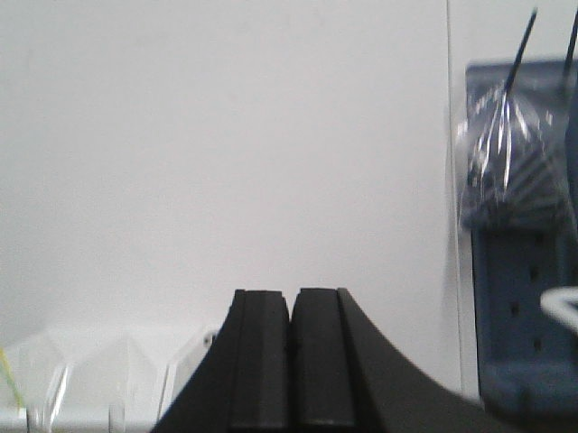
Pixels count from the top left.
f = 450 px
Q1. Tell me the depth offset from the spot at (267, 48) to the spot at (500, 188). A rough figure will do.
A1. -12 centimetres.

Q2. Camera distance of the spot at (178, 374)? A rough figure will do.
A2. 67 centimetres.

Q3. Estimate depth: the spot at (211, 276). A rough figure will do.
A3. 86 centimetres.

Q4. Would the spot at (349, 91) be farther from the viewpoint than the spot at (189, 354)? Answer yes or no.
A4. Yes.

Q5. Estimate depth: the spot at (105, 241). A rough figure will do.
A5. 88 centimetres.

